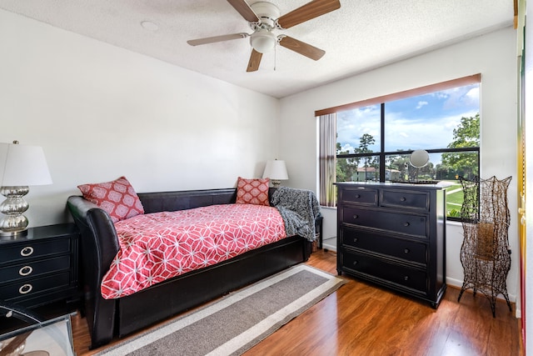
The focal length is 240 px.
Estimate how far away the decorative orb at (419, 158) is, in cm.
233.4
